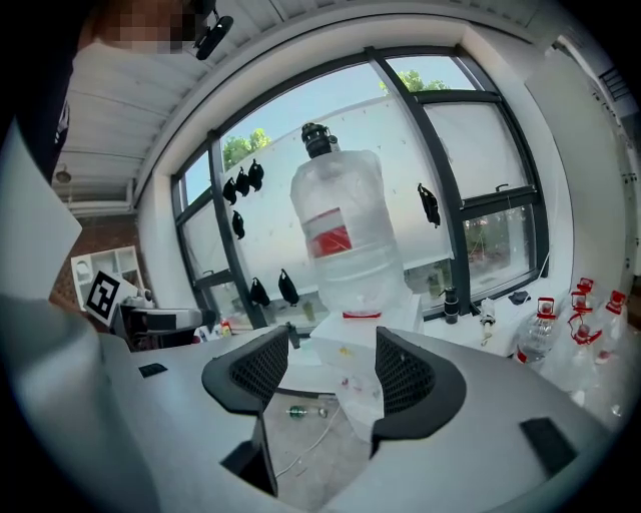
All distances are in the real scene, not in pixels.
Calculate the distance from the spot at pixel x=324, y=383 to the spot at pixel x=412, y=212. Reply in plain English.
As the crow flies, the spot at pixel x=324, y=383 to the spot at pixel x=412, y=212 is 50 inches.
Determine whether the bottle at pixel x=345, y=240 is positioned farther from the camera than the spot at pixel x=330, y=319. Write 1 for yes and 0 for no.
0
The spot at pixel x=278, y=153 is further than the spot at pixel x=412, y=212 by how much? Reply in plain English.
Depth-wise, the spot at pixel x=278, y=153 exceeds the spot at pixel x=412, y=212 by 6 inches.
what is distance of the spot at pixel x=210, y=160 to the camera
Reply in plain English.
The distance from the camera to the spot at pixel x=210, y=160 comes out to 44 inches.
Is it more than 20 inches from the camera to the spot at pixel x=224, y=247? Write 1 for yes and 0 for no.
1
